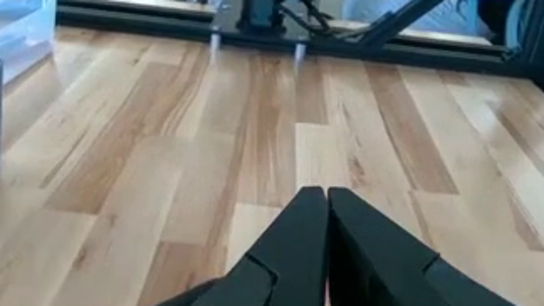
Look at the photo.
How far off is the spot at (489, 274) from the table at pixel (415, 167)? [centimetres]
13.6

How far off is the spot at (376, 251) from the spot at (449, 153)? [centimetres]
44.2

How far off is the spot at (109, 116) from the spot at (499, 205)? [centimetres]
33.8

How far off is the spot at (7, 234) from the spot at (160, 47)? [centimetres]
37.4

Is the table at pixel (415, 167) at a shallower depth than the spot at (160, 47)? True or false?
true

